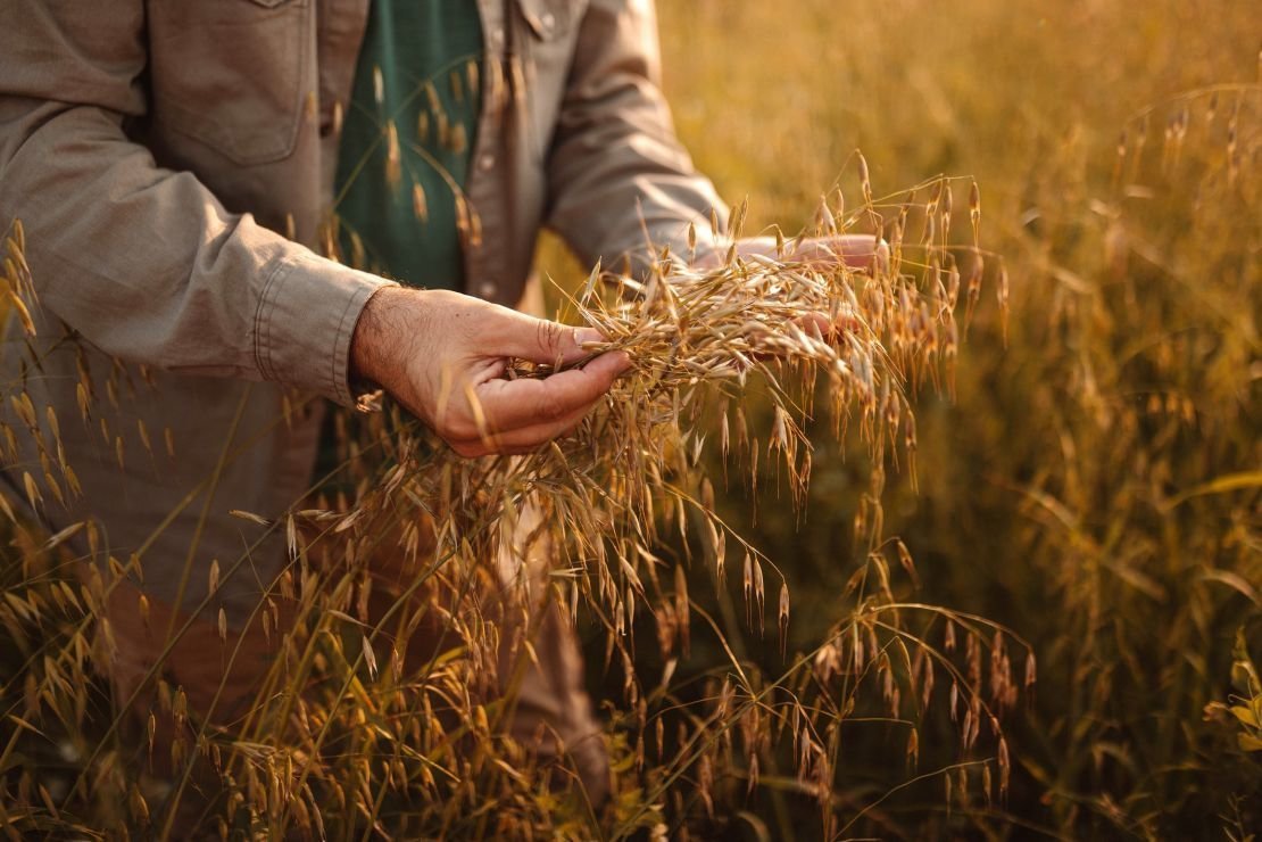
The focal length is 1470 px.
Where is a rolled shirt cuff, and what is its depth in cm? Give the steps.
Location: (312, 323)
Edges: (299, 388), (323, 257)
Apparent size = √((323 - 299)² + (388 - 257)²) = 133 px
Physical size ≈ 9.8 cm
Distance from the camera = focal length · physical size / apparent size = 1470 · 9.8 / 133 = 108.3 cm
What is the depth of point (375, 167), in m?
1.375
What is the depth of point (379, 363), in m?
1.087
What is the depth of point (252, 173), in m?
1.266
